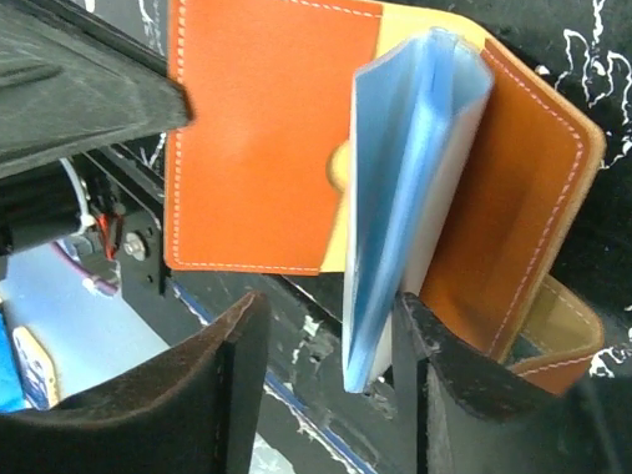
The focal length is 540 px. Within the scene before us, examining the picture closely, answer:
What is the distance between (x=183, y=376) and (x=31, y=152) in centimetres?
10.6

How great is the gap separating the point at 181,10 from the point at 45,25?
1.37 inches

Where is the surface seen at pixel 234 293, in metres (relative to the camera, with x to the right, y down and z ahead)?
(-0.046, 0.032, 0.314)

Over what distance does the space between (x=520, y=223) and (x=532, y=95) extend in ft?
0.103

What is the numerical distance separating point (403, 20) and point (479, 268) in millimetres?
72

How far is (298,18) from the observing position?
0.149 m

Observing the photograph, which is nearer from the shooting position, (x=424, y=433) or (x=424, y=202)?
(x=424, y=433)

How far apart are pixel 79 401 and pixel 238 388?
0.034 metres

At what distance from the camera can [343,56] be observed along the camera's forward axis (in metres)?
0.154

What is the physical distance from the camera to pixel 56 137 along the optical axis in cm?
16.2

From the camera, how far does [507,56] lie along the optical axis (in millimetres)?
132

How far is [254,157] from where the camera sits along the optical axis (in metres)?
0.173

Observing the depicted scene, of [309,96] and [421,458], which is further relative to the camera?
[309,96]

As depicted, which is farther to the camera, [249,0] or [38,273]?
[38,273]

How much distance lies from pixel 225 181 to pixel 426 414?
0.386 ft

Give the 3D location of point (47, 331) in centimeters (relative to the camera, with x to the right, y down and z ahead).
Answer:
(-28.8, 10.2, 60.4)

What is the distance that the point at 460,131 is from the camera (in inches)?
4.82

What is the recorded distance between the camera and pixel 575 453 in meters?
0.035

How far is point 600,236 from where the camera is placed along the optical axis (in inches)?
6.00

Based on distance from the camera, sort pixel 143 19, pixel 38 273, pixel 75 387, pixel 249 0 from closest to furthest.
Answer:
pixel 249 0
pixel 143 19
pixel 38 273
pixel 75 387

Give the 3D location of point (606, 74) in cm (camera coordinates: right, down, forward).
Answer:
(7.7, -4.3, 13.7)

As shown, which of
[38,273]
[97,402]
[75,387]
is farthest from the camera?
[75,387]

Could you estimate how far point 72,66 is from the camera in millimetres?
152
